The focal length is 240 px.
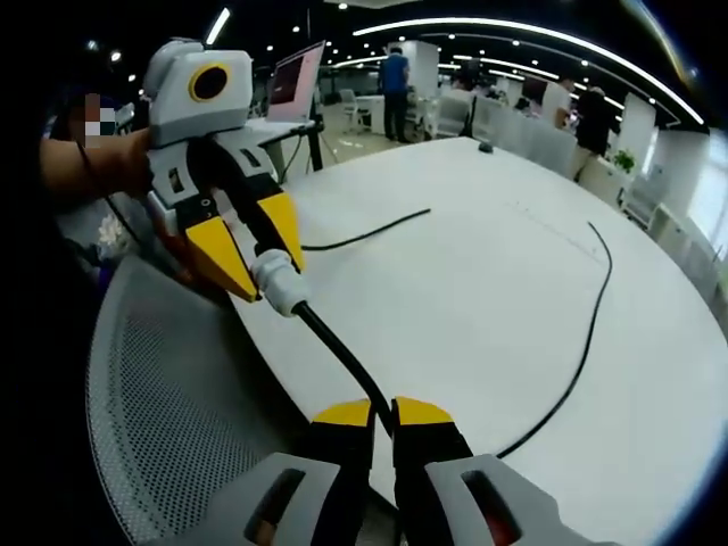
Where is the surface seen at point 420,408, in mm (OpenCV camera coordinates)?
(19, 53, 89)

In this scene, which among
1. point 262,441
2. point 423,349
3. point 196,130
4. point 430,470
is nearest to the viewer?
point 430,470

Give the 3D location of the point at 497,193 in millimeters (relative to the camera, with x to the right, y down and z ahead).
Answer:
(314, -226, 530)

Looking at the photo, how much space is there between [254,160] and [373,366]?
0.218m

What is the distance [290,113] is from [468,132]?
2.321 metres

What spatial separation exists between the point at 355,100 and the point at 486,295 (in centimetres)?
450.2

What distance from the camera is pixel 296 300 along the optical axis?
10.2 cm

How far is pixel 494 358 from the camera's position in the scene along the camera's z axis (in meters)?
0.239

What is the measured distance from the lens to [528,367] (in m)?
0.226

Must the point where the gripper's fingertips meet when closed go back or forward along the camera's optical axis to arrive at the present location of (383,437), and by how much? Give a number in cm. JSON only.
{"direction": "forward", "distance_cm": 6.3}

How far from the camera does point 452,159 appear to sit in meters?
0.698

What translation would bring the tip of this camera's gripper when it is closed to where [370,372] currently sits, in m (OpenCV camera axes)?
(-0.009, 0.032, 0.111)

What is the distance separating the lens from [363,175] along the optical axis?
583 millimetres

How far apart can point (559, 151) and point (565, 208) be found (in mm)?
573

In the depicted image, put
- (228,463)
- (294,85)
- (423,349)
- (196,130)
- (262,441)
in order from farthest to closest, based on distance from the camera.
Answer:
(294,85) > (423,349) > (262,441) > (228,463) > (196,130)

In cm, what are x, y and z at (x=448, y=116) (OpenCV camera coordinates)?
(80.3, -180.3, 208.0)

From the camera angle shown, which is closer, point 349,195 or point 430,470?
point 430,470

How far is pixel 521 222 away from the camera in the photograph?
437 millimetres

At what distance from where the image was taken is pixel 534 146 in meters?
0.840

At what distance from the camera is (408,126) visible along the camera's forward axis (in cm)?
307.4

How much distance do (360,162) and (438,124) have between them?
2.204 metres

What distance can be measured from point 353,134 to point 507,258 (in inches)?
166.18

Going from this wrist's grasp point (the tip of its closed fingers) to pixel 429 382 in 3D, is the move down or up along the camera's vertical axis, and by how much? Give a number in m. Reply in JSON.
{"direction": "down", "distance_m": 0.041}

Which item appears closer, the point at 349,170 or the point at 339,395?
the point at 339,395

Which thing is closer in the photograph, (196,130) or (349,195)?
(196,130)

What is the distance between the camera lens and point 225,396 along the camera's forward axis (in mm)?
193

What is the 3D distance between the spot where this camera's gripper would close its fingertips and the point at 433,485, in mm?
82
